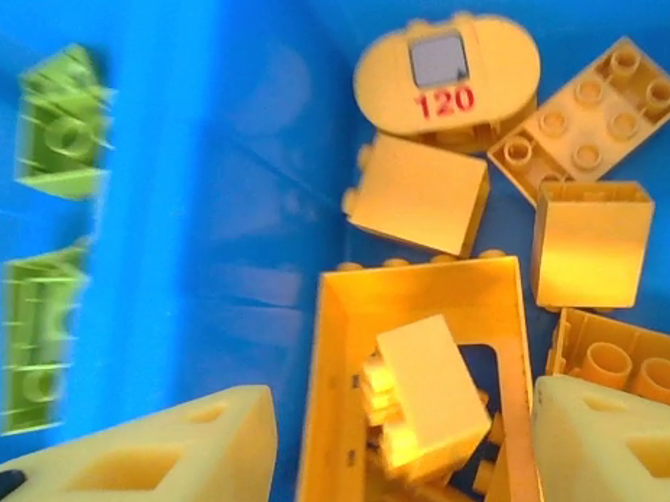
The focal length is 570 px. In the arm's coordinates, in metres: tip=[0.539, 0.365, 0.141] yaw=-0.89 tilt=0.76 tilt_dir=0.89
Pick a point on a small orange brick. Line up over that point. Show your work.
Small orange brick: pixel (431, 402)
Going straight down, the gripper lands at: (446, 391)
Offset right in the picture ≈ -0.003 m
Offset up in the picture ≈ -0.002 m
Picture right, in the arm's axes = (cos(yaw), sin(yaw)) = (cos(-0.89), sin(-0.89)) = (0.629, -0.777)
Picture up, in the arm's axes = (-sin(yaw), cos(yaw)) = (0.777, 0.629)
Move = offset right × picture right + offset up × picture up = -0.003 × (0.629, -0.777) + (-0.002) × (0.777, 0.629) = (-0.003, 0.001) m
Goal = tip + move = (0.539, 0.365) + (-0.003, 0.001) = (0.536, 0.366) m
Length of the move = √((-0.003)² + 0.001²) = 0.003 m
Lined up before moving (within 0.02 m)? 0.003 < 0.02, so yes
